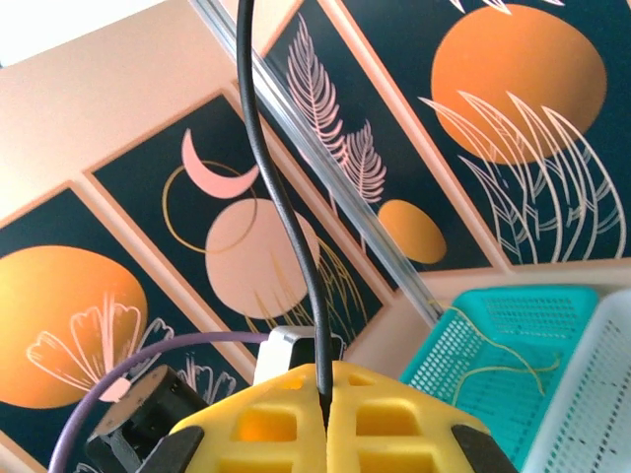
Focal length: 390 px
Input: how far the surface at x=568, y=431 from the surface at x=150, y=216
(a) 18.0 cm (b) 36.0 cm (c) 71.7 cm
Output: c
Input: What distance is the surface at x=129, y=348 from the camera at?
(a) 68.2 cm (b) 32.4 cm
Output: a
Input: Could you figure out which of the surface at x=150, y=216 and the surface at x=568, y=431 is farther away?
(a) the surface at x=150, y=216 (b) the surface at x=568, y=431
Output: a
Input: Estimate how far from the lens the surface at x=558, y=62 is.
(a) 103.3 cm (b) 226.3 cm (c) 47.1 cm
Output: c
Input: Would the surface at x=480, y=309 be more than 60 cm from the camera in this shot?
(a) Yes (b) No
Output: a
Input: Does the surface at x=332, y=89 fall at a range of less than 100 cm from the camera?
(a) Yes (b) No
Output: a
